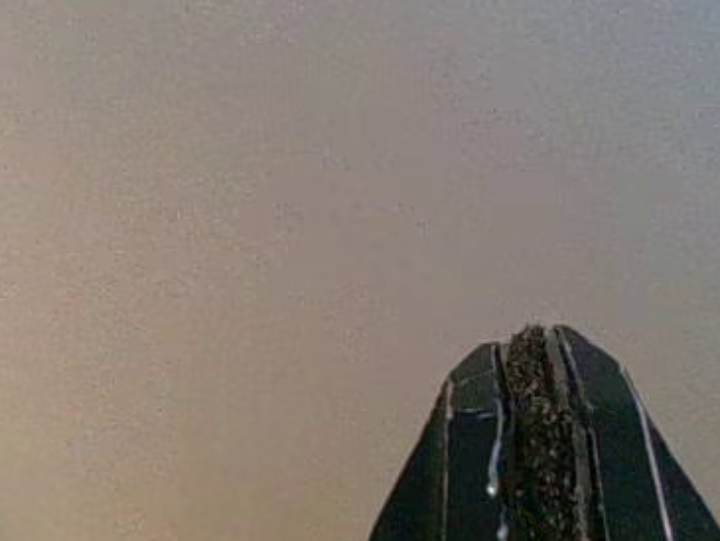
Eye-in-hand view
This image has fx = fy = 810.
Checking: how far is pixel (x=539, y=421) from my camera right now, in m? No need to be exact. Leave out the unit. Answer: 0.08
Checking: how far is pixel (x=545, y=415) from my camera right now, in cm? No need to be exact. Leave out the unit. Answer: 8
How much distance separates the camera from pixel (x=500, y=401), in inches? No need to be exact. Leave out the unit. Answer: 3
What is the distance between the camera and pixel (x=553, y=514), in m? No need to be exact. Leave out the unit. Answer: 0.07
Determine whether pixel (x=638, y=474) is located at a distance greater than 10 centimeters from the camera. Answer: No.
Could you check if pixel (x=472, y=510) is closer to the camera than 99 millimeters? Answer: Yes.
